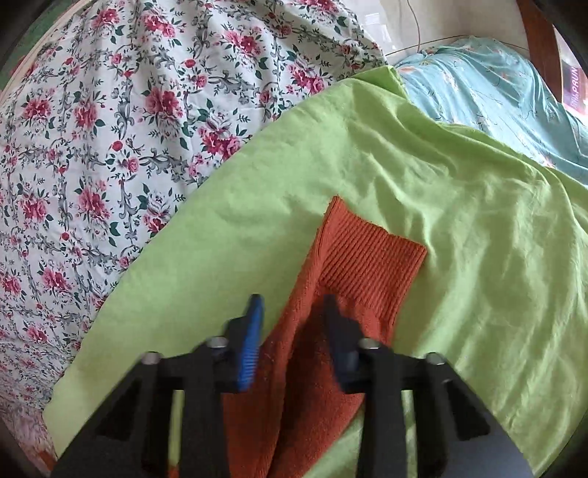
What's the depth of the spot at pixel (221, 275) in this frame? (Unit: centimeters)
16.8 centimeters.

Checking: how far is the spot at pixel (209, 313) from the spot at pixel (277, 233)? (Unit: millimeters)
80 millimeters.

